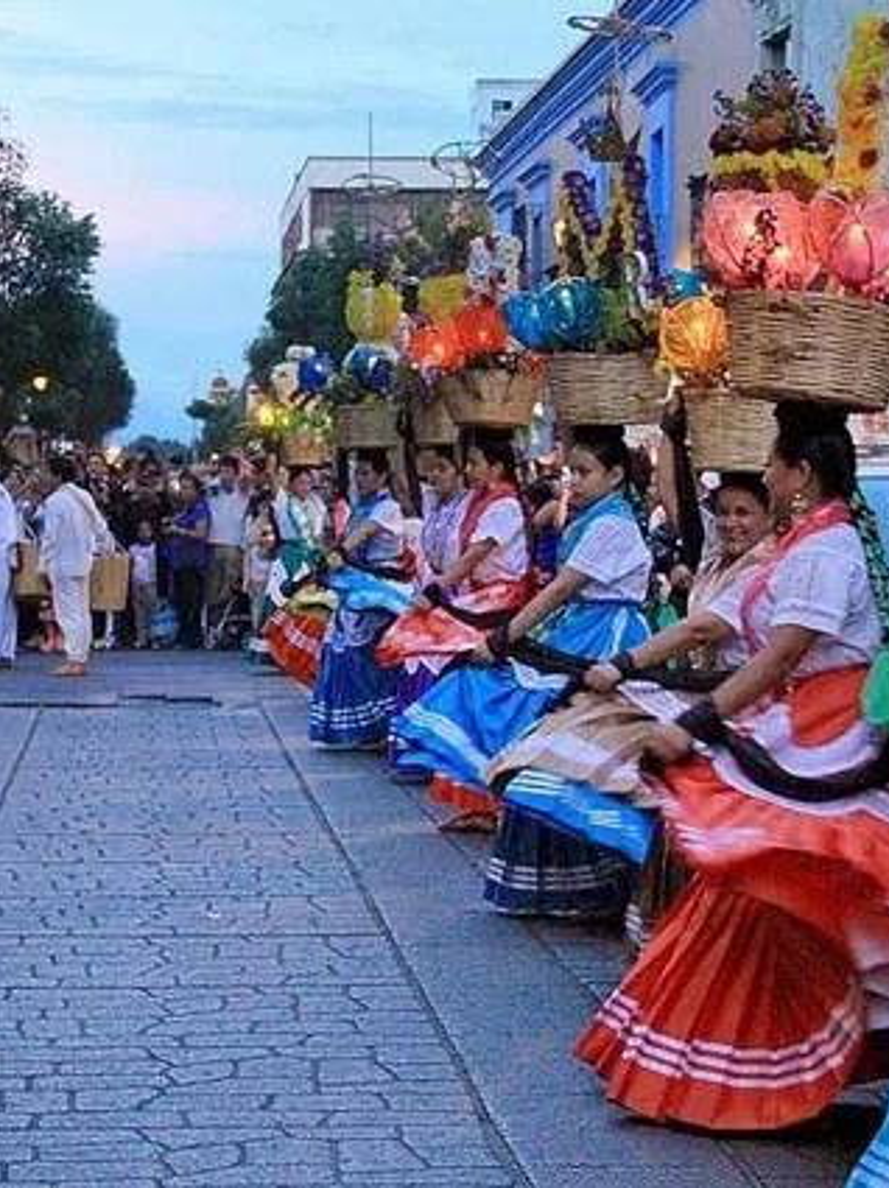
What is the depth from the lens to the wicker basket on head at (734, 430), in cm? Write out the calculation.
Edges: (686, 429), (776, 429)
True size across the view ≈ 28.4 cm
Size in pixels = 776 - 686 = 90 px
Focal length ≈ 2780 px
Distance = focal length · true size / size in pixels = 2780 · 28.4 / 90 = 877.2 cm
